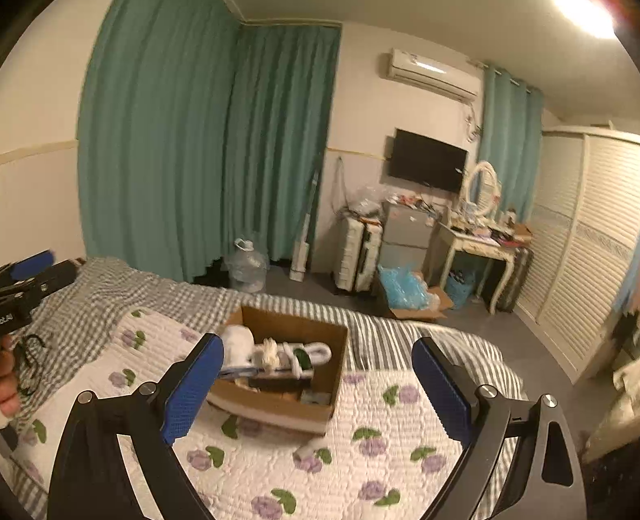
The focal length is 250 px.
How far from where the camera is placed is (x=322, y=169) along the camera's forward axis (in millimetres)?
2023

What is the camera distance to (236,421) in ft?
1.132

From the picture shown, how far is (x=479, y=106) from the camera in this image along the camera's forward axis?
166.2 cm

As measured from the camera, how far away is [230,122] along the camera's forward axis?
1831 mm

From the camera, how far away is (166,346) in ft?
1.395

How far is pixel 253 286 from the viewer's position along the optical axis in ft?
5.645

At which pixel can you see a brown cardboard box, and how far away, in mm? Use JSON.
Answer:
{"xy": [316, 326], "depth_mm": 447}

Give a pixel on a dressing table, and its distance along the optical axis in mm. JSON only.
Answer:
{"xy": [482, 246], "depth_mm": 1737}

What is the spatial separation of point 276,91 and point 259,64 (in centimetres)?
35.1

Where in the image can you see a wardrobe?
[583, 246]

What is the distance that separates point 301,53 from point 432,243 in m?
2.043

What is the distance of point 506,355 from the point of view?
139.1 cm

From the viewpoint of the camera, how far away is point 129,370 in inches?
14.51

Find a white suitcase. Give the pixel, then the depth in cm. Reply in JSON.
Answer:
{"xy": [365, 254], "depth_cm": 184.2}

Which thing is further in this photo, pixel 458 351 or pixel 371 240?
pixel 371 240

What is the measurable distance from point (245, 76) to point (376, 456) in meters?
2.496

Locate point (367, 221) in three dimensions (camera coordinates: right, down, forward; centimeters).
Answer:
(33.8, -27.9, 177.4)

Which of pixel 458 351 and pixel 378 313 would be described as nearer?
pixel 458 351

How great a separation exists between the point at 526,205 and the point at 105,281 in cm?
309.4

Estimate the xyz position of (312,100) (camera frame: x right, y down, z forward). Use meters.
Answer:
(-0.061, -1.348, 1.822)

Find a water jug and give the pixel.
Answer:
(248,266)

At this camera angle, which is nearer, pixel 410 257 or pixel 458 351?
pixel 458 351
